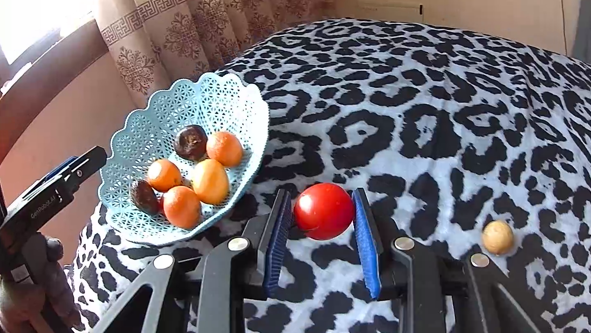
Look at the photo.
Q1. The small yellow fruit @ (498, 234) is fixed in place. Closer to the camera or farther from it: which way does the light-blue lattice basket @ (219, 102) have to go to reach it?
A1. closer

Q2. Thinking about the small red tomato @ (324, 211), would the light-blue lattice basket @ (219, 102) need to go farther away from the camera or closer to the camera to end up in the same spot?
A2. closer

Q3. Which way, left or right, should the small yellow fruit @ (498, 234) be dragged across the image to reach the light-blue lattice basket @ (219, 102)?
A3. left

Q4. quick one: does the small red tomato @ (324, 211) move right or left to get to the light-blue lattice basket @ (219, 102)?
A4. left

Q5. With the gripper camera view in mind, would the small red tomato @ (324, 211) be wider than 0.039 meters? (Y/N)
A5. N.

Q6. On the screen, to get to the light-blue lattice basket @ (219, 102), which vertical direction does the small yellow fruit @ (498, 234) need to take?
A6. up

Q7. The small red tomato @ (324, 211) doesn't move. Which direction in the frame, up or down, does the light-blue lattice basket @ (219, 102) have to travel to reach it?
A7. down

